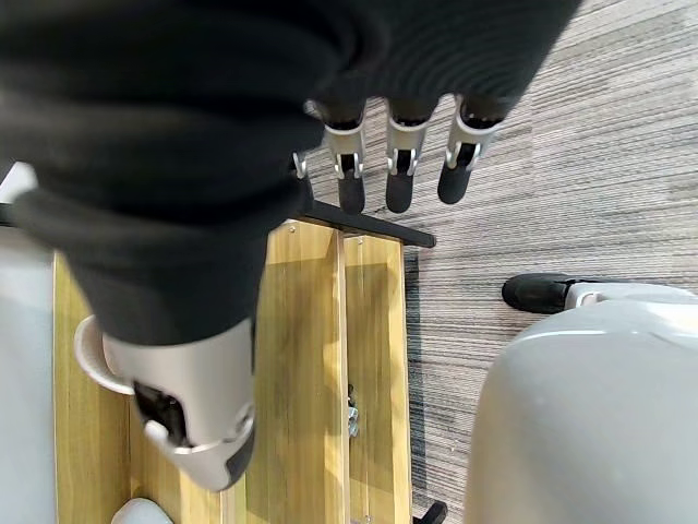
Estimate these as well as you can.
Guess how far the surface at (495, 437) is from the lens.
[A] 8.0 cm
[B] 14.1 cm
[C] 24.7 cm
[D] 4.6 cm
B
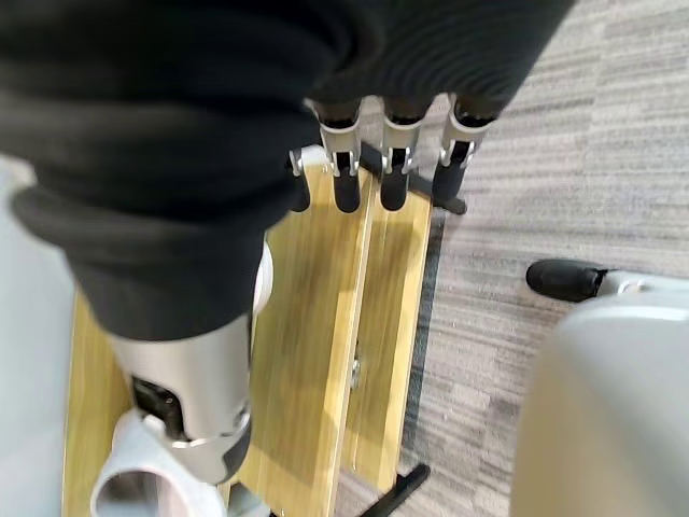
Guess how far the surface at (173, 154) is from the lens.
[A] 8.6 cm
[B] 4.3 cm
B
